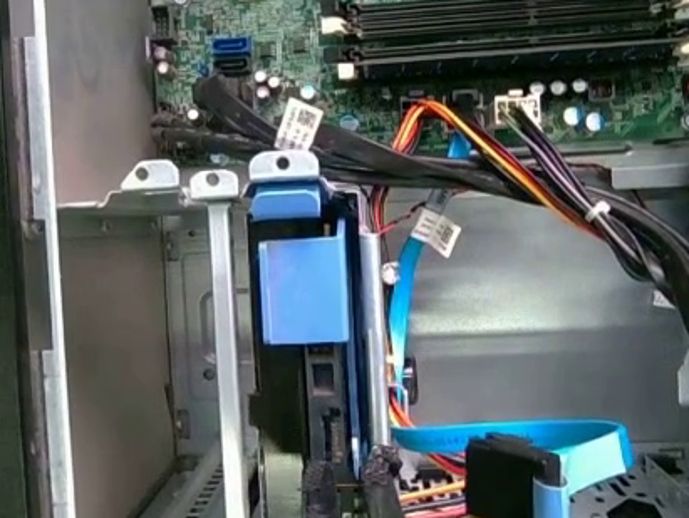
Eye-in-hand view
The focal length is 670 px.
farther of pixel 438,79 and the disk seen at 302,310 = pixel 438,79
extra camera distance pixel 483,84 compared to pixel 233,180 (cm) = 12.8
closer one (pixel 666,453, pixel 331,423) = pixel 331,423
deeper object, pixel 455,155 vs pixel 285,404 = pixel 455,155
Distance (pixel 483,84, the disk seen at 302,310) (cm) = 17.0
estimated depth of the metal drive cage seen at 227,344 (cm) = 16.8
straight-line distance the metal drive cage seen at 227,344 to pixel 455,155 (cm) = 13.3
